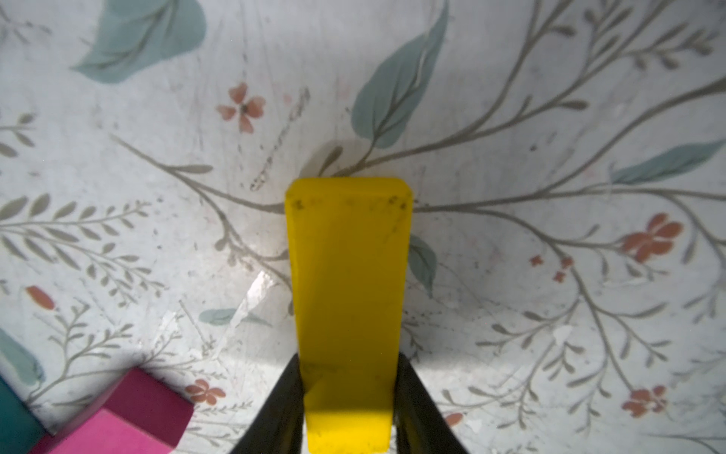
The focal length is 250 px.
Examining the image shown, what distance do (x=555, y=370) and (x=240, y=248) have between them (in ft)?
0.406

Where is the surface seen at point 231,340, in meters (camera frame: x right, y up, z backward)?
(-0.043, -0.039, -0.091)

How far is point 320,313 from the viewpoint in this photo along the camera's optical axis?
7.2cm

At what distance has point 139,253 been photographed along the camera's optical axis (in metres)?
0.078

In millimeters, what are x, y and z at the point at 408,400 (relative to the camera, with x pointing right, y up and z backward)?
(16, -47, -72)

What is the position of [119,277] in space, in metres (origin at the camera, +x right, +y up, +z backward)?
(-0.074, -0.016, -0.081)

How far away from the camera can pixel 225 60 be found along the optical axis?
0.199 feet

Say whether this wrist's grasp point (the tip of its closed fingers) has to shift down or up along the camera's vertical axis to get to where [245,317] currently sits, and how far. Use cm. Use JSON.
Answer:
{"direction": "up", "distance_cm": 2.0}

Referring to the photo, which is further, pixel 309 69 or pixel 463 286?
pixel 463 286

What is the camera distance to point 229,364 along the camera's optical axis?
9.5 centimetres

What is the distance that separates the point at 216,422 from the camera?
106 mm

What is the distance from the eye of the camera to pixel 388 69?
0.202 ft

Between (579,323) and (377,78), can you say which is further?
(579,323)

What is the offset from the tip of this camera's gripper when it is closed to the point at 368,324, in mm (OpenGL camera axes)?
(4, 23, 22)

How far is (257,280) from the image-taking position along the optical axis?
8.2cm

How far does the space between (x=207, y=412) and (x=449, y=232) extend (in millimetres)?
116

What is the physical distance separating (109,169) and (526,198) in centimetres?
11.6

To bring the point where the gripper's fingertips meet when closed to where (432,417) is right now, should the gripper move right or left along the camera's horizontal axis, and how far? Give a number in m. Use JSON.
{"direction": "right", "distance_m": 0.020}

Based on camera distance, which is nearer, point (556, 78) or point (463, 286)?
point (556, 78)

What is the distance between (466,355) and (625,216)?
0.065m

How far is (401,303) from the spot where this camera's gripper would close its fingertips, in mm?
40

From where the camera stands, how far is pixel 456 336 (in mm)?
92

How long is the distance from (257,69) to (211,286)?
0.062 m

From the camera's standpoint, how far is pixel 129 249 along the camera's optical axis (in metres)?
0.078

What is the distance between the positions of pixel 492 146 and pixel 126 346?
0.135 meters
